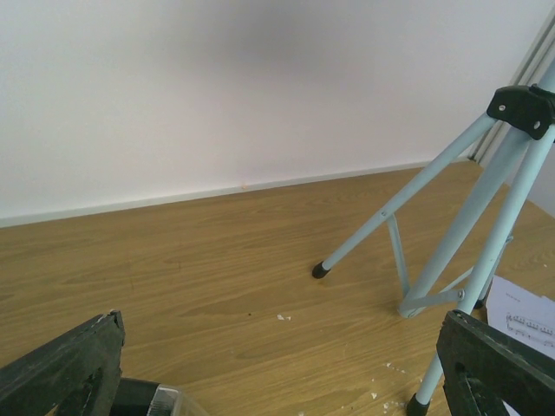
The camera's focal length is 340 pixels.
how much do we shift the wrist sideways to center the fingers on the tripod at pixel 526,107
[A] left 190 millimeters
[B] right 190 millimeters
[B]
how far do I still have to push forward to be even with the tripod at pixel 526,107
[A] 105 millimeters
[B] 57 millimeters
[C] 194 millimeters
[C]
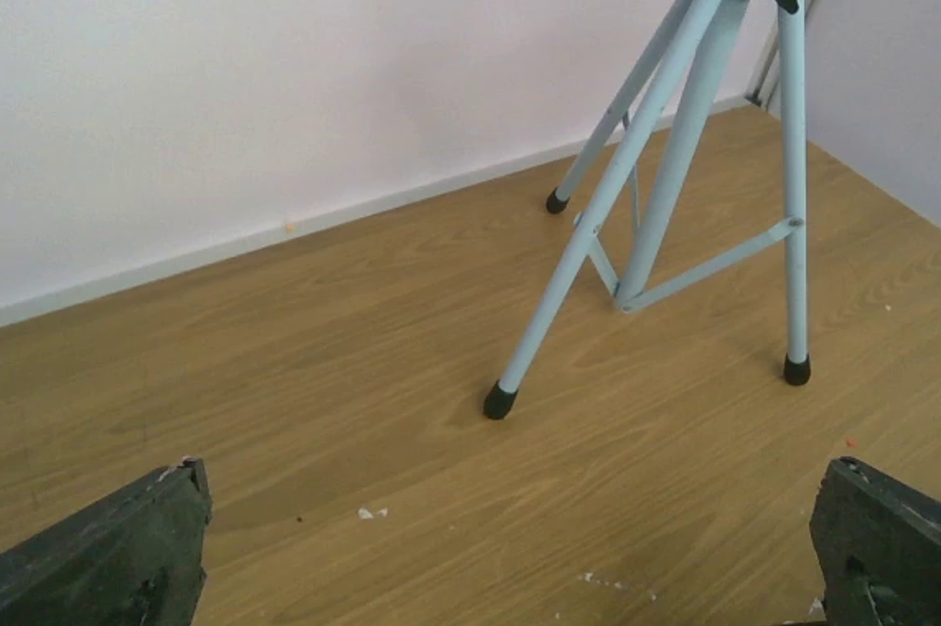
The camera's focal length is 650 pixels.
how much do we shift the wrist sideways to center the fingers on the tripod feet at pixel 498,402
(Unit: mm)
Left 3 millimeters.
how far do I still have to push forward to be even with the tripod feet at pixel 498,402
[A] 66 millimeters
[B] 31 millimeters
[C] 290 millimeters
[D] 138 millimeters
[C]
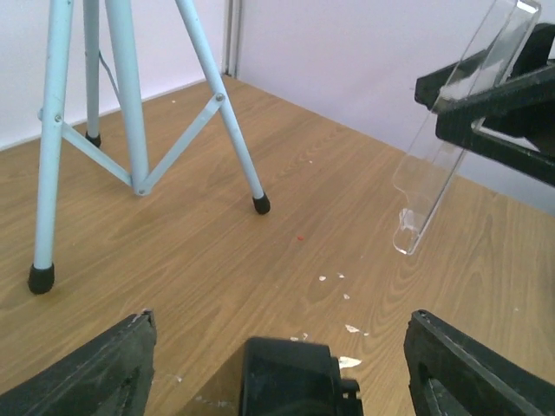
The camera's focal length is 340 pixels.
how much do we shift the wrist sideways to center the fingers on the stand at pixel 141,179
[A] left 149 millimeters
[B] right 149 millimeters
[A]
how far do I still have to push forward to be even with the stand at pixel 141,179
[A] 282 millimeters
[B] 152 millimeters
[A]
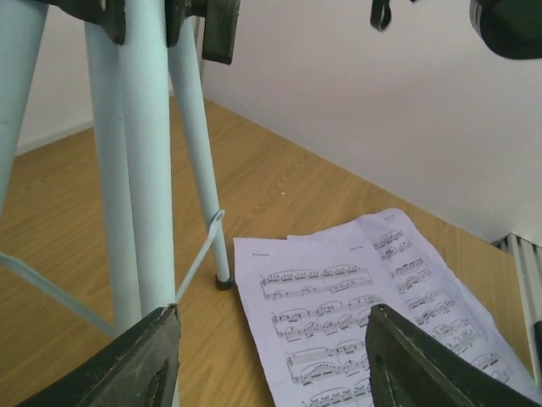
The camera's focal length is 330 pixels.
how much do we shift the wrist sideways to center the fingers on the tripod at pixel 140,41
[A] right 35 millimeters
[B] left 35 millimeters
[B]
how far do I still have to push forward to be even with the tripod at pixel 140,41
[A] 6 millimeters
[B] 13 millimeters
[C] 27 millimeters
[C]
